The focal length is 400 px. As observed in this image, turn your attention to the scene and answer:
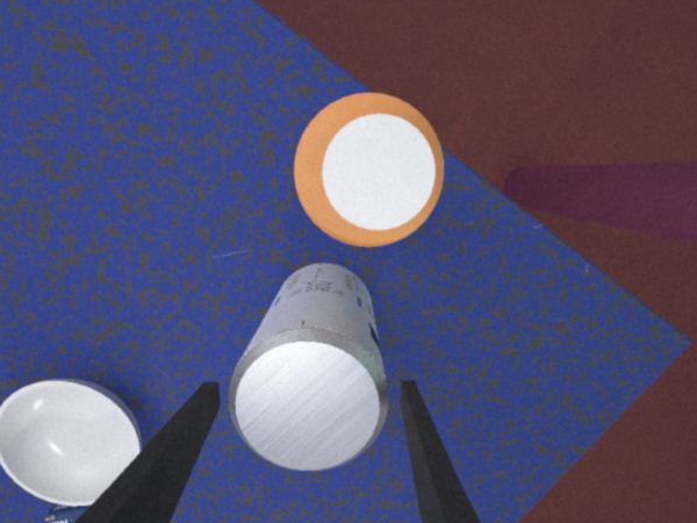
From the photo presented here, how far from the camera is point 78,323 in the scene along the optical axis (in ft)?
0.920

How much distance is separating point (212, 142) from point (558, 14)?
86.8 cm

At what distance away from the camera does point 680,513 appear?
1079 millimetres

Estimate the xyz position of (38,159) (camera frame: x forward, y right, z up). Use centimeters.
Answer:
(25.6, -19.7, 6.5)

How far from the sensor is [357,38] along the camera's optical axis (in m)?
0.816

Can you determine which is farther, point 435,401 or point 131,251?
point 435,401

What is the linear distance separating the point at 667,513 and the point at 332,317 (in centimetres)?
144.3

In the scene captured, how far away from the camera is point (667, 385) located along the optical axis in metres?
0.992

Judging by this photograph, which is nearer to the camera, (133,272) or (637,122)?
(133,272)

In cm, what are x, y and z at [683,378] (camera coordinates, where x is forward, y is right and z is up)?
(98.8, 85.2, -29.8)

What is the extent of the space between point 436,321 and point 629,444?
1.105 meters

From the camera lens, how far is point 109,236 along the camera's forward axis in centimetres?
26.7

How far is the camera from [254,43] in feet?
0.791

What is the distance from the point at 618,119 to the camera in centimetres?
85.0

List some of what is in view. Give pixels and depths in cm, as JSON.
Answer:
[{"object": "bottle", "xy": [368, 170], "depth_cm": 10.5}, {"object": "can", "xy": [313, 373], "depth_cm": 15.6}, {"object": "bowl", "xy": [65, 439], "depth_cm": 29.6}]

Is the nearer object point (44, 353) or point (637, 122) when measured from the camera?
point (44, 353)

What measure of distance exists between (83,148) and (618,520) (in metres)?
1.472

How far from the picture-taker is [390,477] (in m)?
0.309
